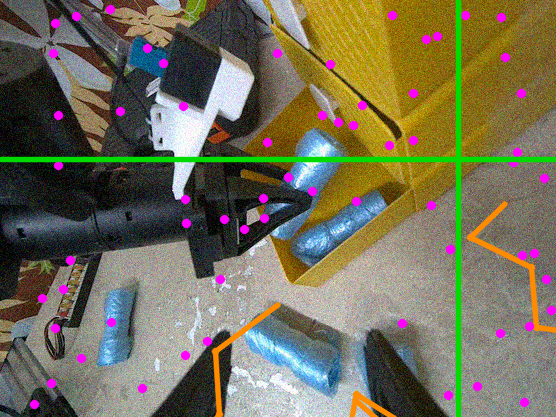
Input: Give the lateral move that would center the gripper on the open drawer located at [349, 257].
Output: Right: 5.4 cm
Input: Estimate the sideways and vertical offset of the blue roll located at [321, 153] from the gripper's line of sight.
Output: Right: 1.9 cm and up: 3.3 cm
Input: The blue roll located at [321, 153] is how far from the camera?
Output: 20.2 cm
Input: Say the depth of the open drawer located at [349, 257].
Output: 25.7 cm
